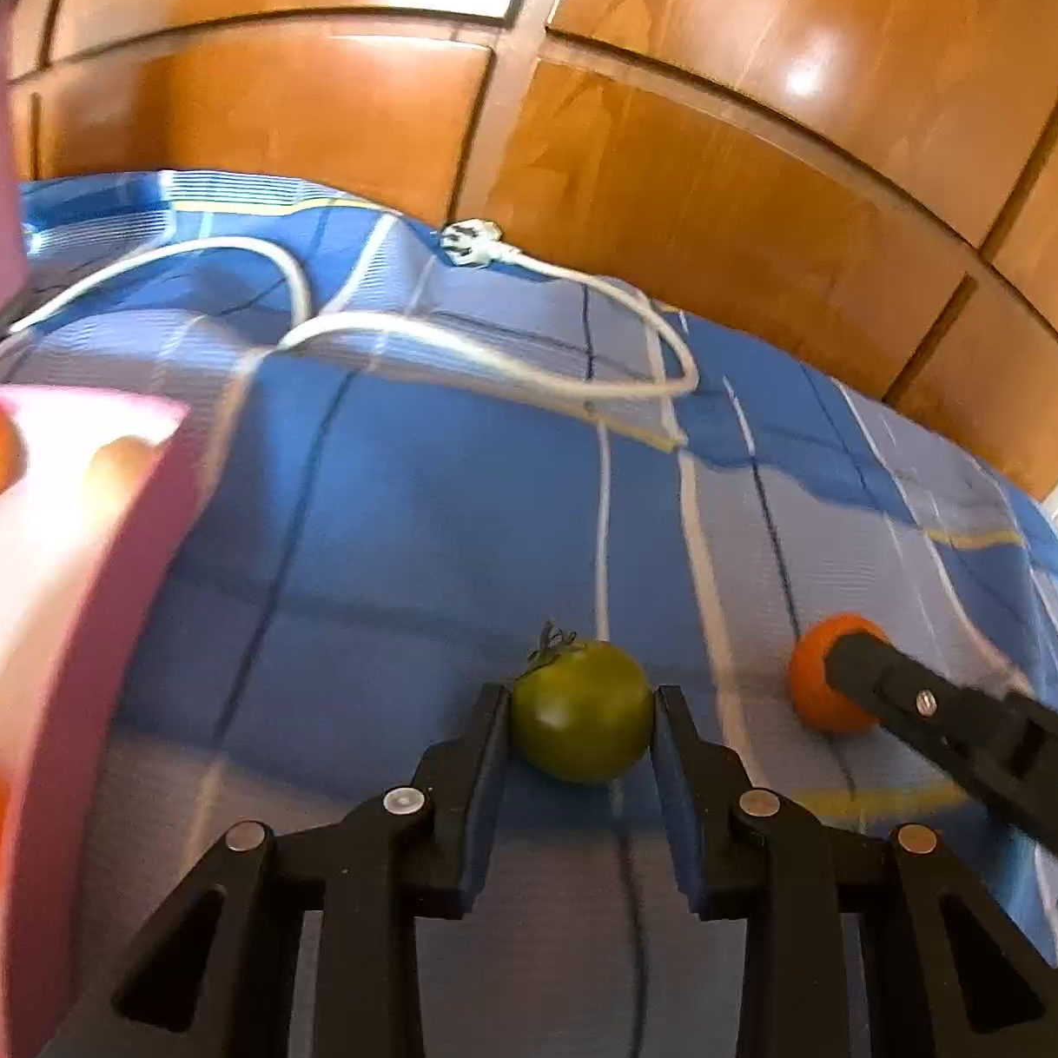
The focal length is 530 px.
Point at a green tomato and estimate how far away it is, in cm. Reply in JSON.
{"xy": [583, 722], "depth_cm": 10.7}
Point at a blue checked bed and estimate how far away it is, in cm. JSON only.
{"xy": [408, 562], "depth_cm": 14.7}
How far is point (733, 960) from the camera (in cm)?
10.3
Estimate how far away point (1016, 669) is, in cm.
20.5
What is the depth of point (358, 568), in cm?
14.0
